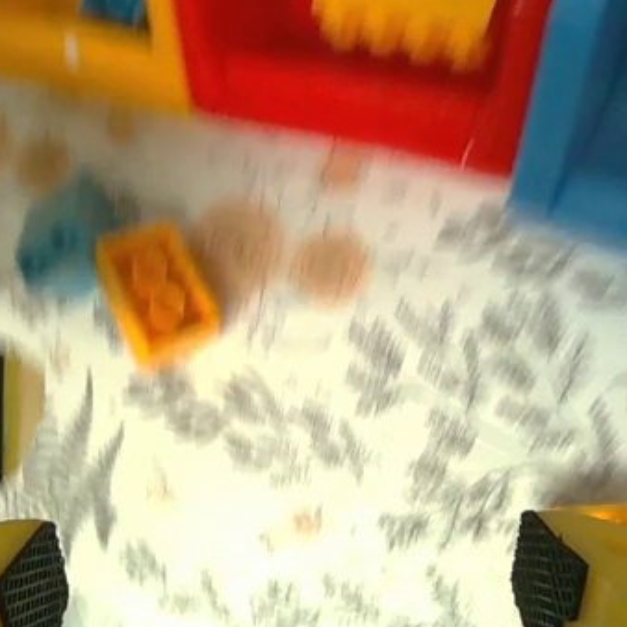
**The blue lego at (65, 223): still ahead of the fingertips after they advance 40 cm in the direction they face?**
No.

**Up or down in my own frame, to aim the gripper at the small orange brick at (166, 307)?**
Shift down.

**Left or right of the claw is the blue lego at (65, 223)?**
Pretty sure it's left.

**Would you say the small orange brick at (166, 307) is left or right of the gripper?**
Left, no doubt.

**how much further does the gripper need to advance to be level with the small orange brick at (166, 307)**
I'd say 17.6 cm.

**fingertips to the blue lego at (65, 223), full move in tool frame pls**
Move 8.2 cm left, 2.9 cm down and 19.3 cm forward.

